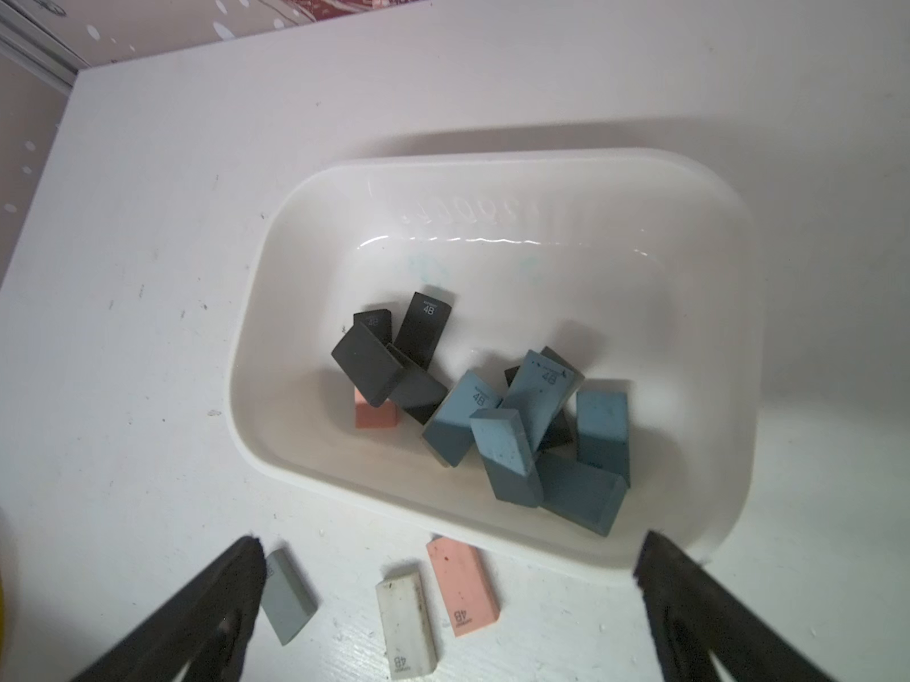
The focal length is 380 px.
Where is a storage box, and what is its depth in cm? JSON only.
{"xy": [265, 331], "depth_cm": 22.9}
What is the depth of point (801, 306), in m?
0.189
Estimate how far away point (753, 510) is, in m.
0.179
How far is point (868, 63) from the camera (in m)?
0.202
